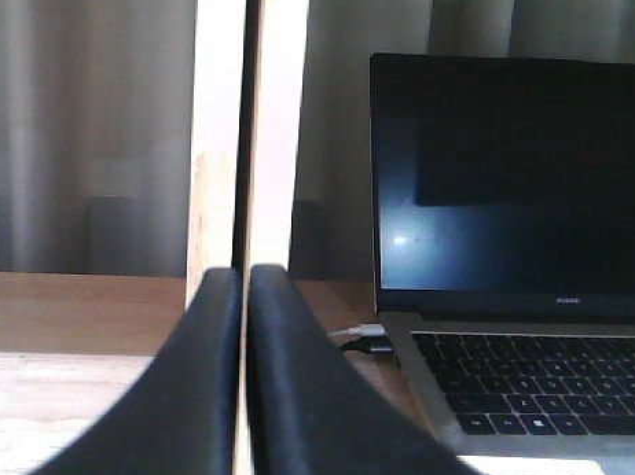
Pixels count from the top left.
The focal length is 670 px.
* **EE vertical move in image to aim at the keyboard near <507, 385>:** Down.
* **the keyboard near <507, 385> lateral position vs fingertips:** Right: 179 mm.
* **jaw tips to the keyboard near <507, 385> forward along the gripper's axis:** 249 mm.
